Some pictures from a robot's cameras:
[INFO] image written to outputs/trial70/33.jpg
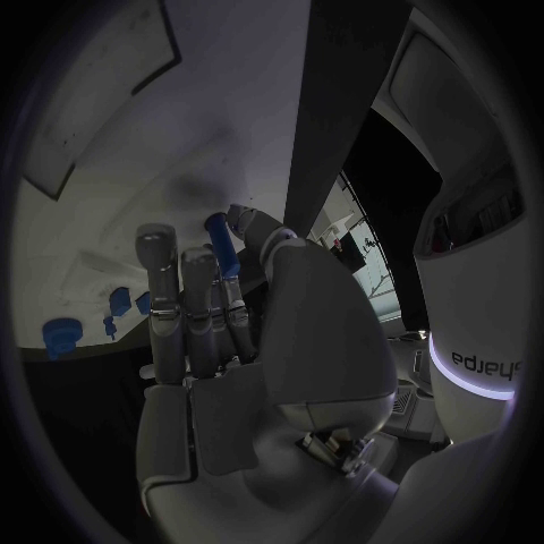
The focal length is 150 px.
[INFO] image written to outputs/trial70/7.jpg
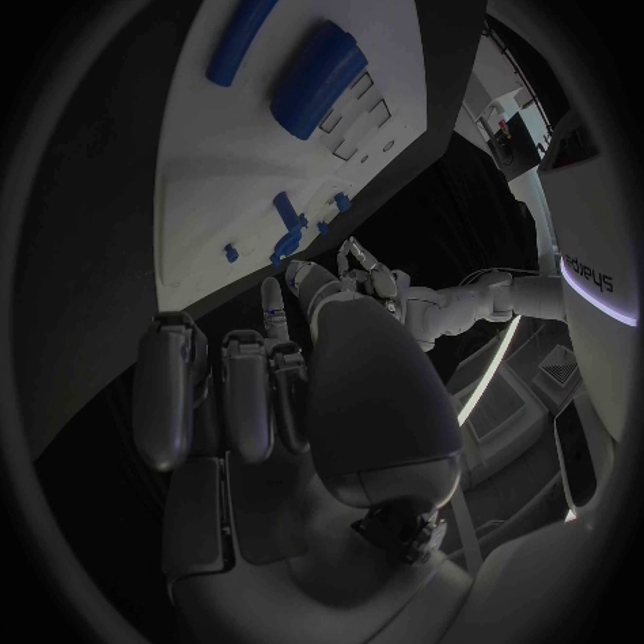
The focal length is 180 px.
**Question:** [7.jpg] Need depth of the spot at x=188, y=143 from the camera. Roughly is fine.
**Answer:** 7 cm

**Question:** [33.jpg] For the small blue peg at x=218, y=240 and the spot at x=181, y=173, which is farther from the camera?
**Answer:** the small blue peg at x=218, y=240

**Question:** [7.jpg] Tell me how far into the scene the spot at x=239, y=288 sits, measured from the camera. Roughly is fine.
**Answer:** 37 cm

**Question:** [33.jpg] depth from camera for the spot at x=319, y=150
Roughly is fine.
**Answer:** 13 cm

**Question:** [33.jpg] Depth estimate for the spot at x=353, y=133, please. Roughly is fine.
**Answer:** 13 cm

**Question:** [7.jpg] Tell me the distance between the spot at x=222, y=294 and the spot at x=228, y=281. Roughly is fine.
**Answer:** 4 cm

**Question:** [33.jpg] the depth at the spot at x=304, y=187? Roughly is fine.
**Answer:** 19 cm

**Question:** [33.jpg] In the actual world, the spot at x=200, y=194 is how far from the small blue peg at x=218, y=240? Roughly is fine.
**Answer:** 3 cm

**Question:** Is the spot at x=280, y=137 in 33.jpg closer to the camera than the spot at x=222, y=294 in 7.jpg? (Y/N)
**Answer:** Y

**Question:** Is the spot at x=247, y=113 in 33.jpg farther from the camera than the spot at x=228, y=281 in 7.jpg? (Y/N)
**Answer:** N

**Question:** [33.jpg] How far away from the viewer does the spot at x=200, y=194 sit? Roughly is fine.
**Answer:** 10 cm

